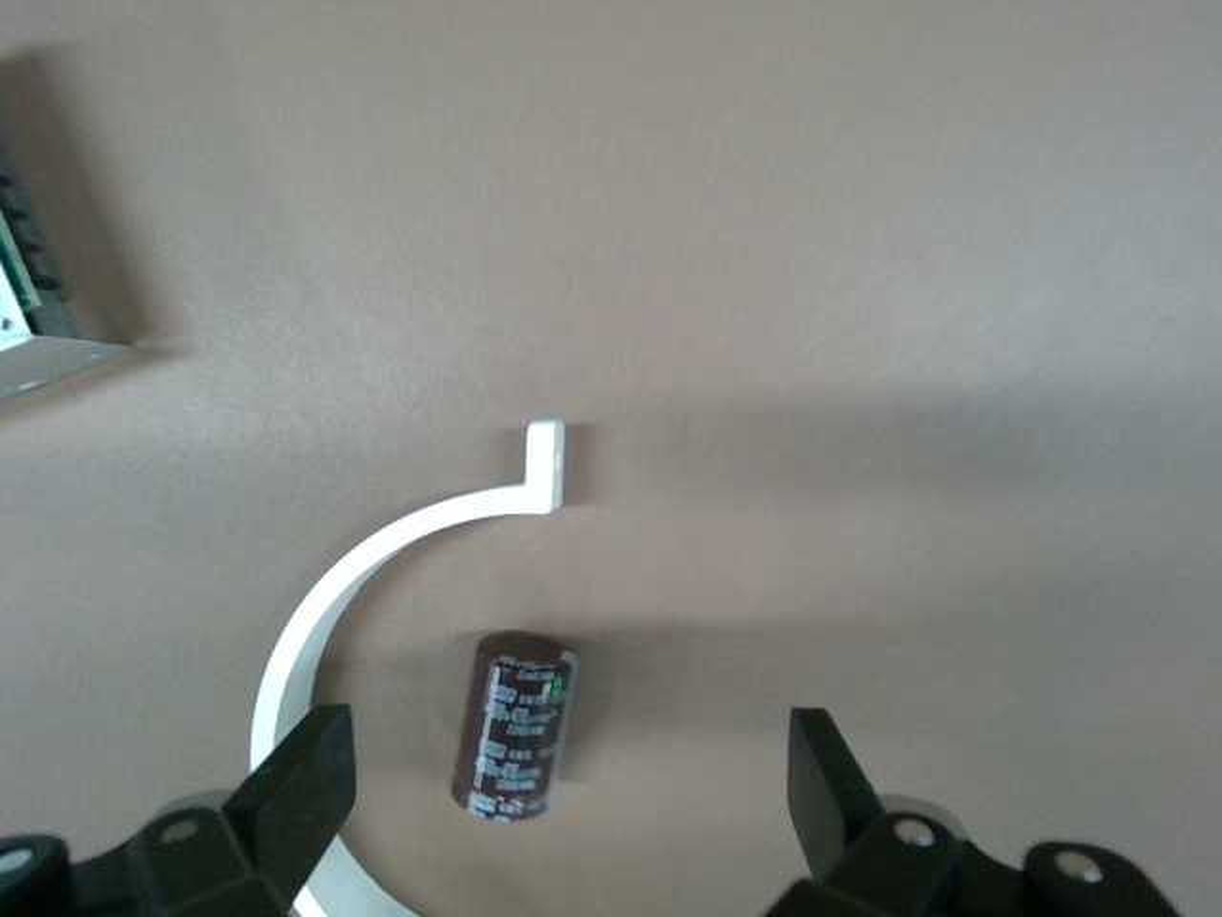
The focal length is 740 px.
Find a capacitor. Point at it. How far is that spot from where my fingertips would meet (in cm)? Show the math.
Where the fingertips would meet: pixel (570, 746), depth: about 16.4 cm
Capacitor: pixel (524, 673), depth: about 20.7 cm
Forward = object depth - fingertip depth = 20.7 - 16.4 = 4.3 cm
Right of the fingertips: about -1.6 cm
Down from the fingertips: about -0.4 cm
Total distance = sqrt(forward^2 + right^2 + down^2) = sqrt(4.3^2 + (-1.6)^2 + (-0.4)^2) = 4.6 cm
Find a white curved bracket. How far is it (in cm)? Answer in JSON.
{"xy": [340, 887], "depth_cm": 22.6}
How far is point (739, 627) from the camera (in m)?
0.231
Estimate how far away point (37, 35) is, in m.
0.217
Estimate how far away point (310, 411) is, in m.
0.226
